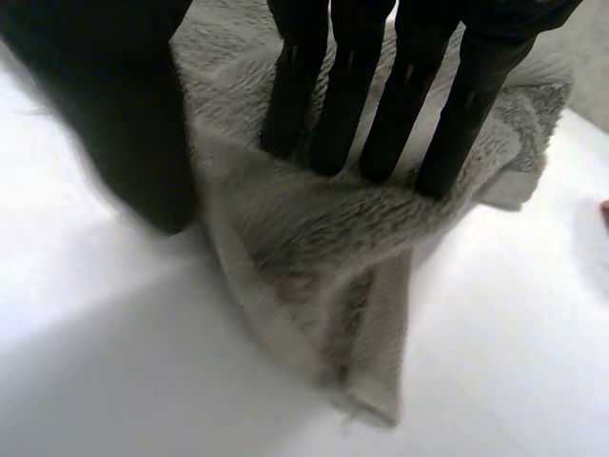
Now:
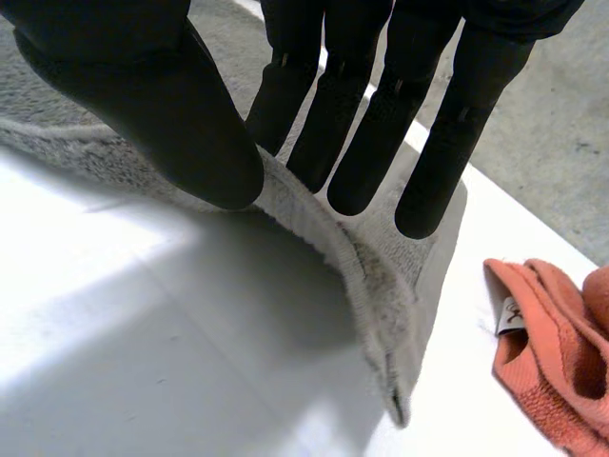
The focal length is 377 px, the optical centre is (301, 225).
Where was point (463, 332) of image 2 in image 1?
[583, 270]
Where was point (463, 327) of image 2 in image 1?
[583, 266]
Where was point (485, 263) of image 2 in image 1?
[603, 205]
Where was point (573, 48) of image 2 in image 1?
out of view
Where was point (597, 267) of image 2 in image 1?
out of view
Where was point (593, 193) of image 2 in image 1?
out of view
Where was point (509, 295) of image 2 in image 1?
out of view
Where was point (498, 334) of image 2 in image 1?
out of view
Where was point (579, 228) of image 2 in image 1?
out of view
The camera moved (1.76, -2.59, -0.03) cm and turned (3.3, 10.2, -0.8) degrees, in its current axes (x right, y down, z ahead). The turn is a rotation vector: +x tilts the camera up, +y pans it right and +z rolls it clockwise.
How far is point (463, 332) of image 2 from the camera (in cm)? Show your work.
Match in image 1: (583, 270)
Lens distortion: small
With the camera's turn undone = (583, 270) rotated by (-3.3, -10.2, 0.8) degrees = (491, 289)
Shift in y = 289 - 332 = -43 px
Pixels from centre = 289 - 225 = 64 px
Depth = (focal length * move down - pixels from centre * move ahead) / shift = (377 * (-2.59) - 64 * (-0.03)) / (-43) = (-976.43 - (-1.92)) / (-43) = -974.51 / (-43) = 22.7 cm
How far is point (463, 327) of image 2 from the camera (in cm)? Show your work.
Match in image 1: (583, 266)
Lens distortion: small
With the camera's turn undone = (583, 266) rotated by (-3.3, -10.2, 0.8) degrees = (491, 286)
Shift in y = 286 - 327 = -41 px
Pixels from centre = 286 - 225 = 61 px
Depth = (focal length * move down - pixels from centre * move ahead) / shift = (377 * (-2.59) - 61 * (-0.03)) / (-41) = (-976.43 - (-1.83)) / (-41) = -974.6 / (-41) = 23.8 cm
